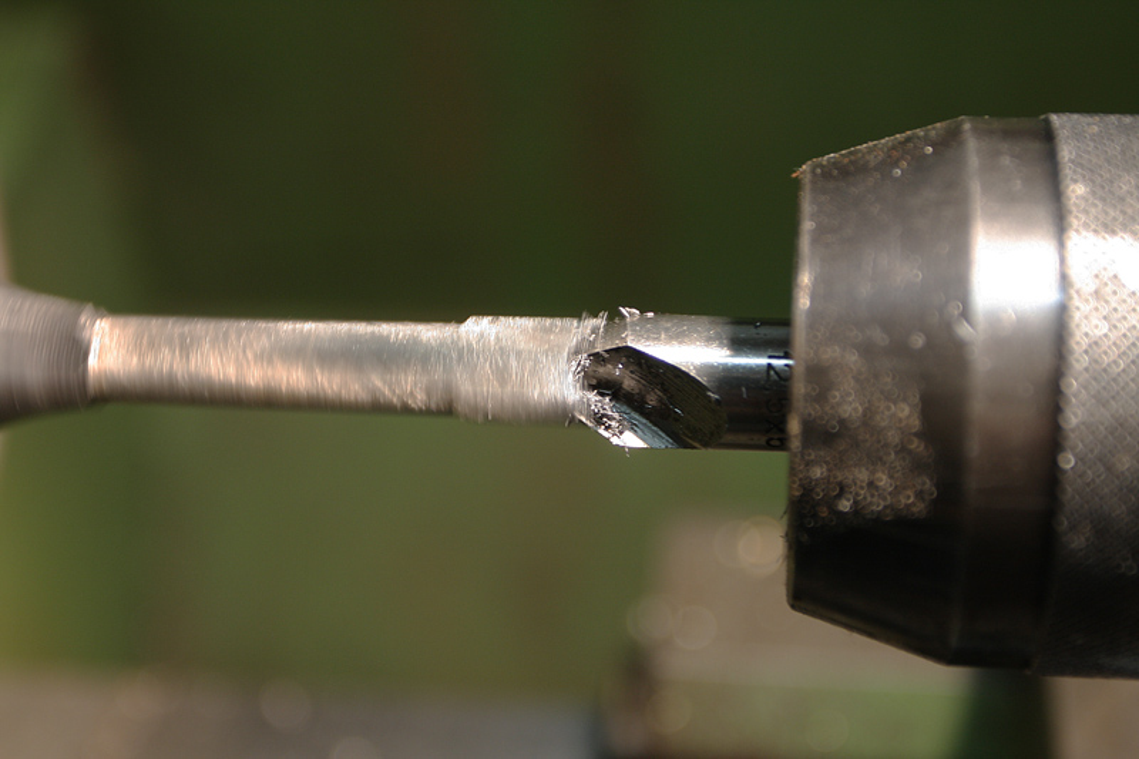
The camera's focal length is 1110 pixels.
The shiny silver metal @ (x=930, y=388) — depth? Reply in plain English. The photo places the shiny silver metal @ (x=930, y=388) at a depth of 9.0 cm.
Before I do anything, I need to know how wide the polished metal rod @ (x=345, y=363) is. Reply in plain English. The polished metal rod @ (x=345, y=363) is roughly 0.8 cm across.
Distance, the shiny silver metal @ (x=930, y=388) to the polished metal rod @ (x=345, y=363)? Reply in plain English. Measured in 3D, the distance from the shiny silver metal @ (x=930, y=388) to the polished metal rod @ (x=345, y=363) is 5.7 cm.
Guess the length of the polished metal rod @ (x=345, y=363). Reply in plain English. The span of the polished metal rod @ (x=345, y=363) along its longest direction is 5.0 cm.
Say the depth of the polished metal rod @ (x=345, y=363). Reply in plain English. The polished metal rod @ (x=345, y=363) lies at roughly 11.4 cm from the camera.
